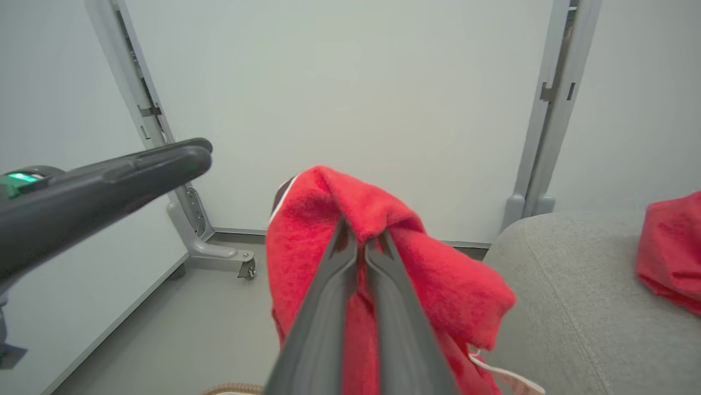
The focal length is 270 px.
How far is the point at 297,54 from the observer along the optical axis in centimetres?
60.9

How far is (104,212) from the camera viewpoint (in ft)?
0.307

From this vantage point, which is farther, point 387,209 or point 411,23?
point 411,23

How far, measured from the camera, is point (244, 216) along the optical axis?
883 millimetres

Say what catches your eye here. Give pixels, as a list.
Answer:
- red jersey (454, 283)

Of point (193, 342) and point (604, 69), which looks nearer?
point (604, 69)

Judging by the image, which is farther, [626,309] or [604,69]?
[604,69]

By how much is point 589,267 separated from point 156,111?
0.966m

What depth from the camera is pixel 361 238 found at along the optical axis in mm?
92

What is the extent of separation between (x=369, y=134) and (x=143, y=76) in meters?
0.601

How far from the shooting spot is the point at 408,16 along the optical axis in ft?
1.758

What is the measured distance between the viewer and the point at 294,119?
68.9 cm

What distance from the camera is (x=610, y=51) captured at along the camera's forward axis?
1.622ft

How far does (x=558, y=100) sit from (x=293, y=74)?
58.6 centimetres

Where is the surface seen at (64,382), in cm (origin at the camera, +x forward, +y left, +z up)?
(57.3, 66.1, -43.2)

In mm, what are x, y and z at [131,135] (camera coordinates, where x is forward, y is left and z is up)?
(636, 528, 145)

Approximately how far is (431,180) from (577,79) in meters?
0.360

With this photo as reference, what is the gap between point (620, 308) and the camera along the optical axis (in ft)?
0.838
